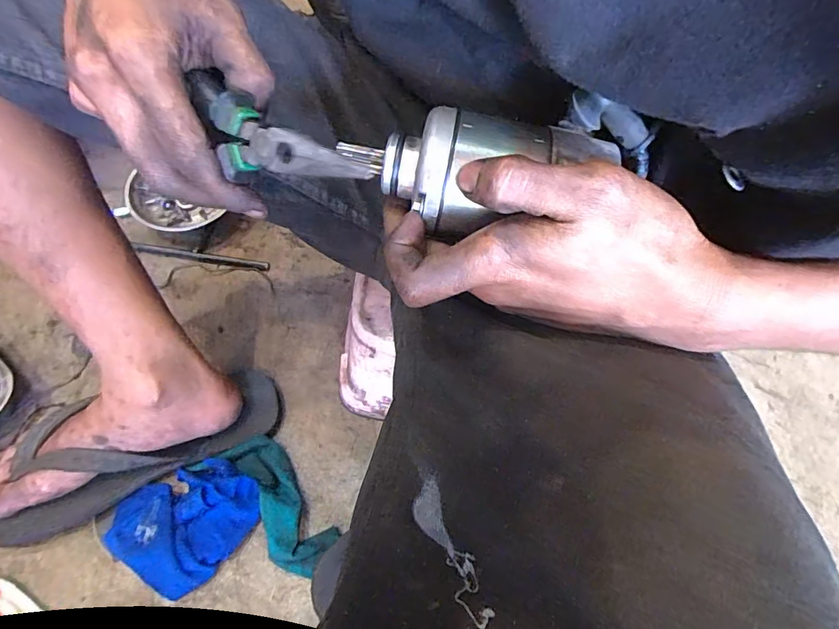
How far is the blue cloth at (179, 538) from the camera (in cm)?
44.1
